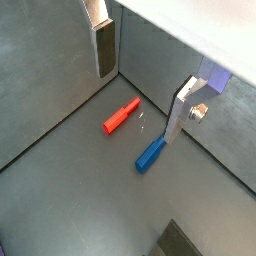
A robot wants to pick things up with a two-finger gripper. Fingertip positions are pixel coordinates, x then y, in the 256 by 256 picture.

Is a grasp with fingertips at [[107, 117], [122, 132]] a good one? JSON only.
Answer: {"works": true}

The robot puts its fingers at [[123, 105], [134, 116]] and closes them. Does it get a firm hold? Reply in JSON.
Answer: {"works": true}

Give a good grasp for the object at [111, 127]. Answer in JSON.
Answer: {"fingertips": [[118, 103], [135, 125]]}

